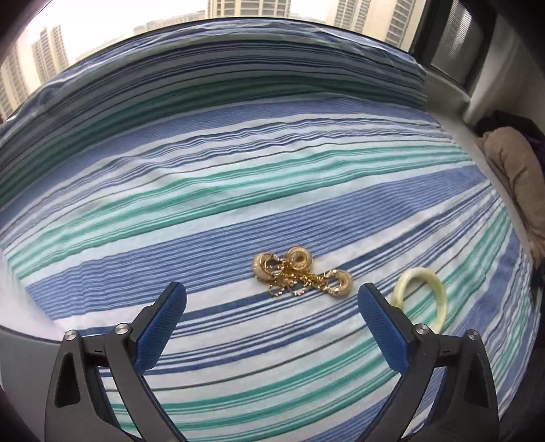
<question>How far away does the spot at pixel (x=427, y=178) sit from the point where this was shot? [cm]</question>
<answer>25.6 centimeters from the camera.</answer>
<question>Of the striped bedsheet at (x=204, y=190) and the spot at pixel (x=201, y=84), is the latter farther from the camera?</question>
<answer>yes</answer>
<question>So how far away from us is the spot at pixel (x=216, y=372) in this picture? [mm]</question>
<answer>Approximately 126 millimeters.</answer>
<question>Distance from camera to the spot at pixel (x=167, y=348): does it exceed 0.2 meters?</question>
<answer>no</answer>
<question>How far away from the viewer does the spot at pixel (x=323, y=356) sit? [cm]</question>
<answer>Its depth is about 13.9 centimeters.</answer>
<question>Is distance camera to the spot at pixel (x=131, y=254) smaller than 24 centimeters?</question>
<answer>yes</answer>
